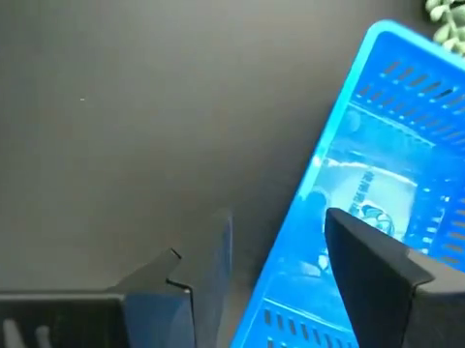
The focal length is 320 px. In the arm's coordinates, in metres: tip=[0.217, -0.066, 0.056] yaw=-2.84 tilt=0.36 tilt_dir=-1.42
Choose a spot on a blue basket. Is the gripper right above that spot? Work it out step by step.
Blue basket: at (433, 193)
Spot straight below the gripper: (269, 206)
Error right in the image ≈ 0.099 m
Error up in the image ≈ 0.007 m
Image right, in the arm's axes = (cos(yaw), sin(yaw)) = (cos(-2.84), sin(-2.84)) = (-0.955, -0.297)
Image up, in the arm's axes = (-sin(yaw), cos(yaw)) = (0.297, -0.955)
Move = error right · image right + error up · image up = 0.099 · (-0.955, -0.297) + 0.007 · (0.297, -0.955) = (-0.092, -0.036) m
Target = tip + move = (0.217, -0.066) + (-0.092, -0.036) = (0.125, -0.102) m
Length of the move = √((-0.092)² + (-0.036)²) = 0.099 m
Lined up (within 0.02 m)? 0.099 ≥ 0.02, so no
